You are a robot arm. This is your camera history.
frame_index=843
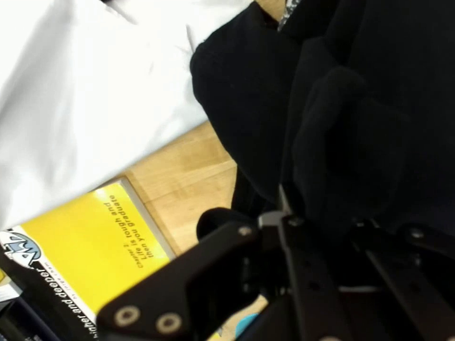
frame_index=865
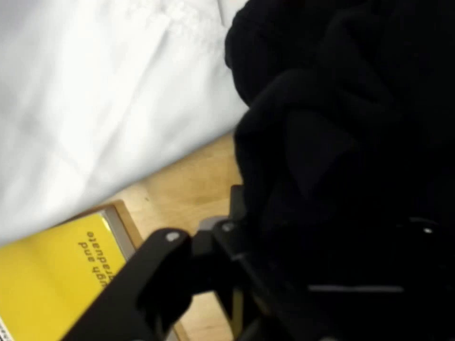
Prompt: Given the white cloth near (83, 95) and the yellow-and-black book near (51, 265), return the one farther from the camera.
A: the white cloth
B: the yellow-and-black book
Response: B

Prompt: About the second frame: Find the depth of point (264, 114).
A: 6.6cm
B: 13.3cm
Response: B

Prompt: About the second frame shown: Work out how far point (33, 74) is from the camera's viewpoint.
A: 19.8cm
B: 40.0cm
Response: A

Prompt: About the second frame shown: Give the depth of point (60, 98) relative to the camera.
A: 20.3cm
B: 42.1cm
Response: A

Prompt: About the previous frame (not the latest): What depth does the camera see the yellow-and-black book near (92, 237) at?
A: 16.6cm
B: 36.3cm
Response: B

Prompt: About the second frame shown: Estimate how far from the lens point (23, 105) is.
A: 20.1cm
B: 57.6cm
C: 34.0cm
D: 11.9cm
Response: A

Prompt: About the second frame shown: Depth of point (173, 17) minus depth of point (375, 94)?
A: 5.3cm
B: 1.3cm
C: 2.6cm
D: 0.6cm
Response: A

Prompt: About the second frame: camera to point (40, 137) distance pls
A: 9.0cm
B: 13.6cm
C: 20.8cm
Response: C

